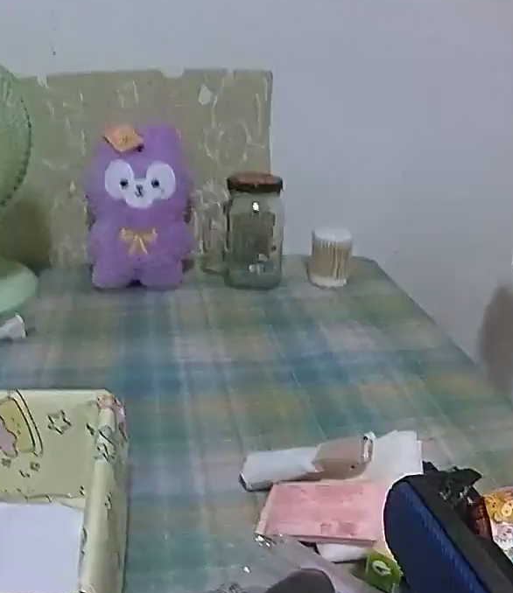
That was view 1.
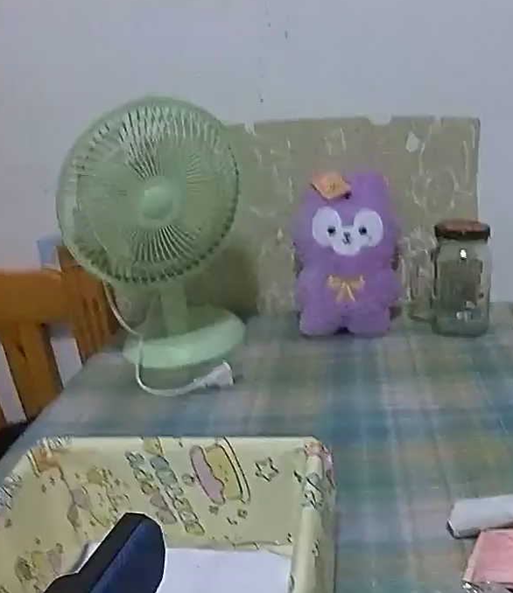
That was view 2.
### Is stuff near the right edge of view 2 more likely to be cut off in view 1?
no

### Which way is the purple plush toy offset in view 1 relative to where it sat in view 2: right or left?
left

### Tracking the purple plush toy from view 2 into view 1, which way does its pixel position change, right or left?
left

